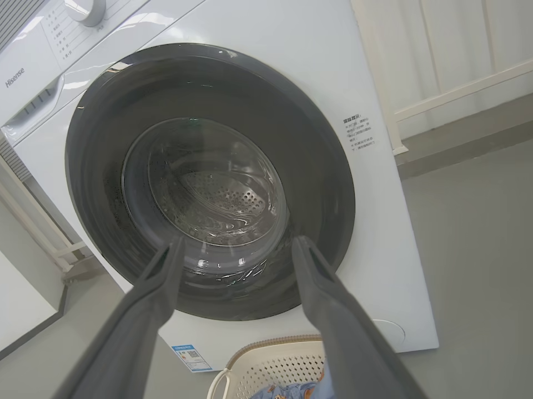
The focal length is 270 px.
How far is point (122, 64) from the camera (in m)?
0.359
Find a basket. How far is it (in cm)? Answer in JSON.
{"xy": [283, 361], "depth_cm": 57.8}
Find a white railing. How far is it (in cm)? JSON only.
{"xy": [473, 87], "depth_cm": 102.8}
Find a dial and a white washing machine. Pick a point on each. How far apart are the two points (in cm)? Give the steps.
Dial: at (89, 18), depth ≈ 36.3 cm
White washing machine: at (185, 108), depth ≈ 38.7 cm
Offset across the image ≈ 17.3 cm
Depth offset = 38.7 - 36.3 = 2.4 cm
Distance = sqrt(offset across the image^2 + depth offset^2) = sqrt(17.3^2 + 2.4^2) = 17.5 cm
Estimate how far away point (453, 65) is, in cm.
103.9
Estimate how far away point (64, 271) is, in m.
2.105
